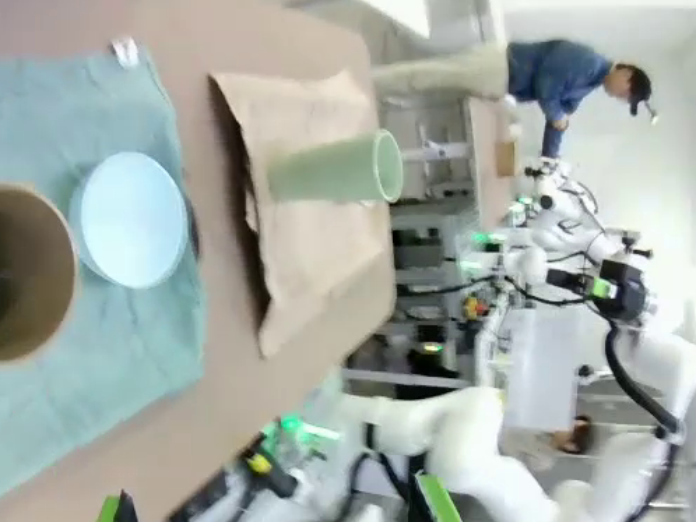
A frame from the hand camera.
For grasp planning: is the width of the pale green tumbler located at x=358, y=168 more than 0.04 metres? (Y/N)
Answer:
Y
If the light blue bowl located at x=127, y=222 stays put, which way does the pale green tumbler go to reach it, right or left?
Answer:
left
